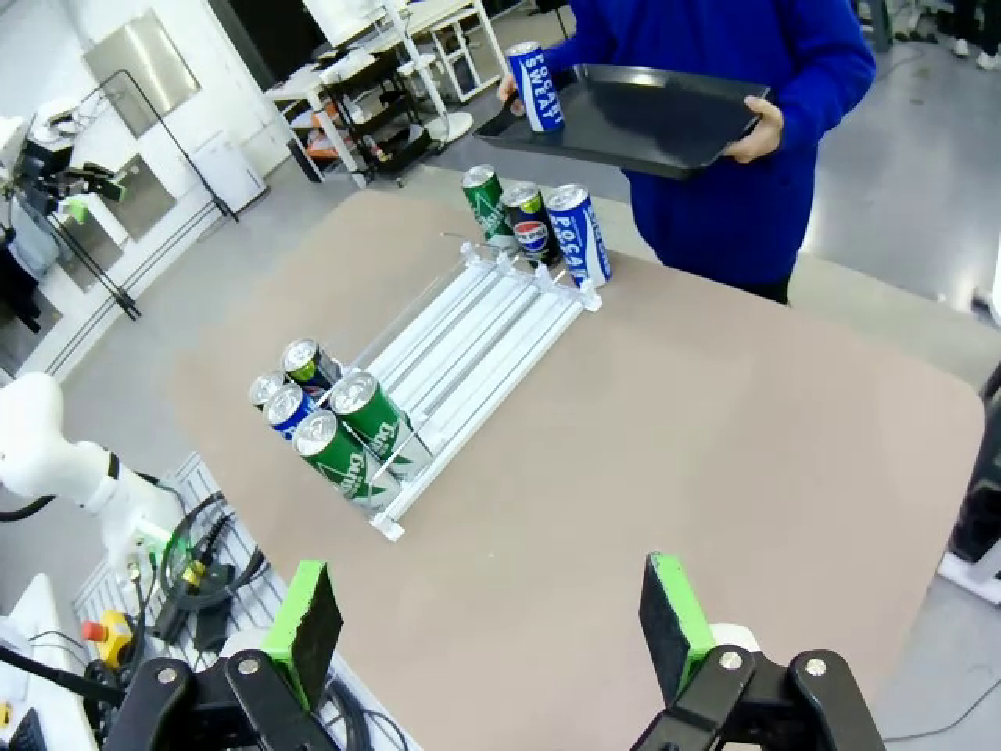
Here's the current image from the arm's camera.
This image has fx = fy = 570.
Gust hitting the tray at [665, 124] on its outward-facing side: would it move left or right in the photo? Left.
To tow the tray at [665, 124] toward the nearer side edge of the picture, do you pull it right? Yes.
